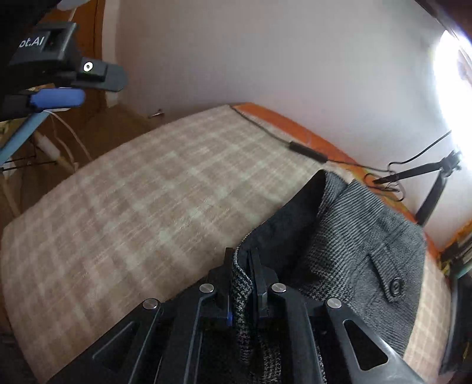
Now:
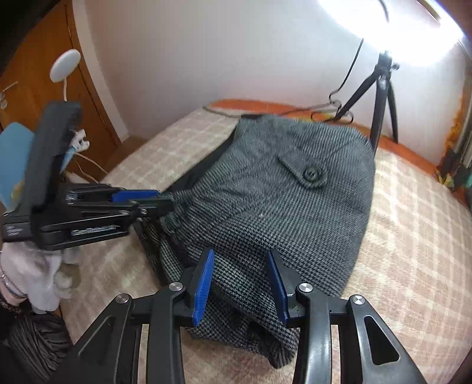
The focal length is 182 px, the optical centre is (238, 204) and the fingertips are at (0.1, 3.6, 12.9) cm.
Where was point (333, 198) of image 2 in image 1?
[401, 313]
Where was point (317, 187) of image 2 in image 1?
[396, 301]
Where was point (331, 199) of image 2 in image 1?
[399, 313]
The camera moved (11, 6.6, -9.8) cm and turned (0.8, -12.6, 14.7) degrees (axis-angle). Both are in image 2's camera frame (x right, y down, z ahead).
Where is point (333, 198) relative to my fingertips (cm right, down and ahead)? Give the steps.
In image 1: (401, 313)
Lens distortion: too large to triangulate
Depth ≈ 15.3 cm
Right of the camera ≈ 8.9 cm
Down from the camera ≈ -0.5 cm
Offset = (right, down, depth) - fingertips = (8.9, -0.5, 15.3) - (0.1, 3.6, 12.9) = (8.8, -4.1, 2.4) cm
Between the fingers? no
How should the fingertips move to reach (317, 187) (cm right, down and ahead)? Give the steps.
In image 1: (396, 301)
Lens distortion: too large to triangulate
Depth ≈ 16.1 cm
Right of the camera ≈ 7.6 cm
Down from the camera ≈ -1.6 cm
Offset = (right, down, depth) - fingertips = (7.6, -1.6, 16.1) - (0.1, 3.6, 12.9) = (7.5, -5.2, 3.2) cm
Between the fingers? no
